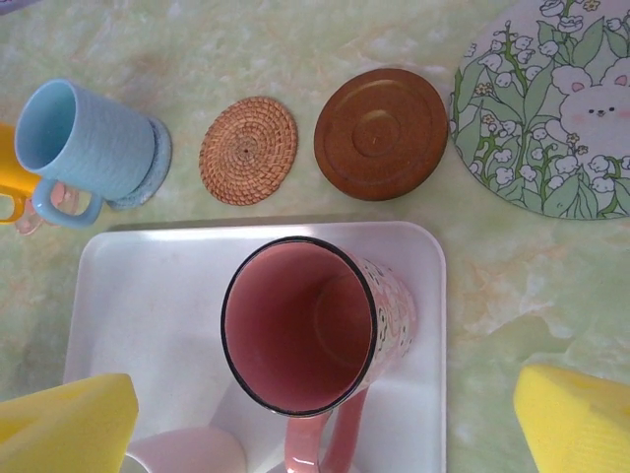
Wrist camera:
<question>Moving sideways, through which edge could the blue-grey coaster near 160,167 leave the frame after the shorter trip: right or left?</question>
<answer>Left</answer>
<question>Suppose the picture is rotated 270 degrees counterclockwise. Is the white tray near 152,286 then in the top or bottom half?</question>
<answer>Top</answer>
